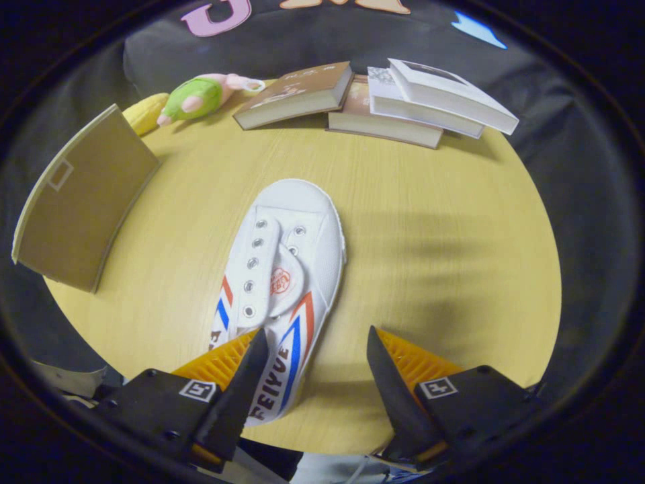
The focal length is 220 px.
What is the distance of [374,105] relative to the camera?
0.238m

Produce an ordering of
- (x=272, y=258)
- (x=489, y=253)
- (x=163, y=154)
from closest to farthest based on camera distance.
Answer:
(x=272, y=258) < (x=489, y=253) < (x=163, y=154)

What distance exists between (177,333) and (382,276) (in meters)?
0.233

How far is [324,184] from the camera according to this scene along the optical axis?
0.815 ft

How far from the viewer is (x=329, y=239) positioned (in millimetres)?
174

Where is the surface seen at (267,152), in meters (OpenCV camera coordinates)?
(-0.075, -0.143, 0.277)

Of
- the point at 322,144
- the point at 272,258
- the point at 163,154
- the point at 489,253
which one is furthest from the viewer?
the point at 163,154

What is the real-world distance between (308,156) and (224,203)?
127 mm

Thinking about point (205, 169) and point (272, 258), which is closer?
point (272, 258)

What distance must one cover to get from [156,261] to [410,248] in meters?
0.303

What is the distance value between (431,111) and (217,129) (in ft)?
1.146

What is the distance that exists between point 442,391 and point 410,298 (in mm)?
138

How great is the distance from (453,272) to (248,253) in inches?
7.82

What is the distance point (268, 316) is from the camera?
0.486 ft

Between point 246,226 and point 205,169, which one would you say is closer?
point 246,226

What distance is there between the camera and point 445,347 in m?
0.167

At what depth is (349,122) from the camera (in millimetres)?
267

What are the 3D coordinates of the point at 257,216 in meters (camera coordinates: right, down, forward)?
(-0.056, -0.025, 0.185)

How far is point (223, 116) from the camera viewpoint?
0.335m

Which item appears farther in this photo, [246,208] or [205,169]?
[205,169]

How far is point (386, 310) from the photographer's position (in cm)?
18.9

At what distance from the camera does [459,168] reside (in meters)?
0.247

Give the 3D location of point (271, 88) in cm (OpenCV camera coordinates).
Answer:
(-9.2, -32.8, 30.3)
